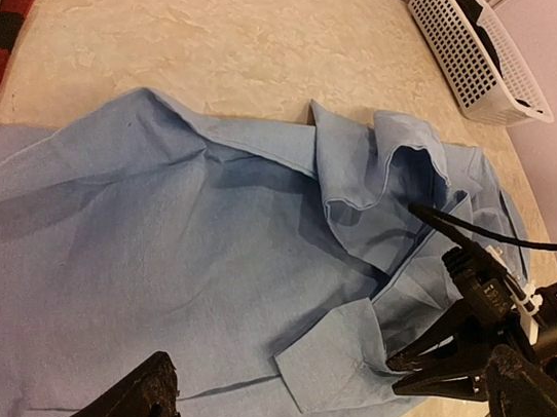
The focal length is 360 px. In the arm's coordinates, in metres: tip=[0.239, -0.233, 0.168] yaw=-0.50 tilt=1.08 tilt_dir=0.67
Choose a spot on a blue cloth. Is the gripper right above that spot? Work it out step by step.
Blue cloth: at (257, 250)
Where the gripper would land: (192, 367)
Error right in the image ≈ 0.043 m
Error up in the image ≈ 0.090 m
Image right, in the arm's axes = (cos(yaw), sin(yaw)) = (cos(-0.50), sin(-0.50)) = (0.878, -0.479)
Image up, in the arm's axes = (-sin(yaw), cos(yaw)) = (0.479, 0.878)
Move = error right * image right + error up * image up = 0.043 * (0.878, -0.479) + 0.090 * (0.479, 0.878) = (0.081, 0.058) m
Target = tip + move = (0.239, -0.233) + (0.081, 0.058) = (0.320, -0.175) m
Length of the move = sqrt(0.081^2 + 0.058^2) = 0.100 m
Lined up (within 0.02 m)? 0.100 >= 0.02, so no
